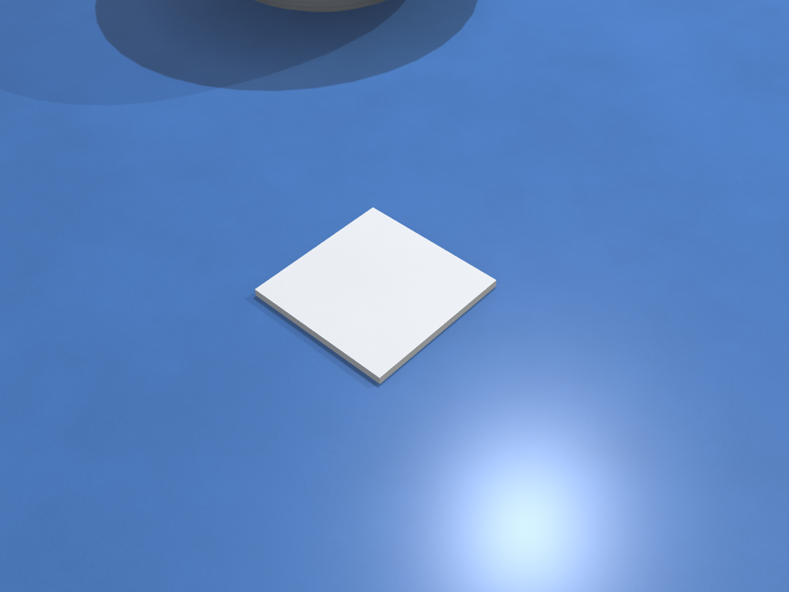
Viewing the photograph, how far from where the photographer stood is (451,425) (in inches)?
11.24

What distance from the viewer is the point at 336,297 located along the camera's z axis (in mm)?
321

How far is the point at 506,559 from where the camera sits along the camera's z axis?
25.3 centimetres

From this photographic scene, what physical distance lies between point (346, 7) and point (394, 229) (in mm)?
157

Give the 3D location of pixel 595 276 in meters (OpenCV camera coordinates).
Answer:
(0.073, -0.007, 0.332)

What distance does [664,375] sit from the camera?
0.299 meters

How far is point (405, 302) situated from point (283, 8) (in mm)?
207

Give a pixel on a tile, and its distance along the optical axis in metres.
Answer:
(376, 292), 0.323 metres

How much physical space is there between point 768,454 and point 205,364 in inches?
7.04

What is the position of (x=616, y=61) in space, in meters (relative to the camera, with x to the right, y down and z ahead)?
(0.104, -0.111, 0.434)

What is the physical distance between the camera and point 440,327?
31.1 cm

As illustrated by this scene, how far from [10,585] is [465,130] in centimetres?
24.9

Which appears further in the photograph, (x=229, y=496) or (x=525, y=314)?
(x=525, y=314)

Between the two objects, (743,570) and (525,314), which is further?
(525,314)

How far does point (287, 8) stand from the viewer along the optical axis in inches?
17.94

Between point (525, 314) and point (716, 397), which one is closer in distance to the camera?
point (716, 397)

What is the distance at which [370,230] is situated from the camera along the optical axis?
34.6 cm

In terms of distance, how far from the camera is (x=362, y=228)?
34.7cm
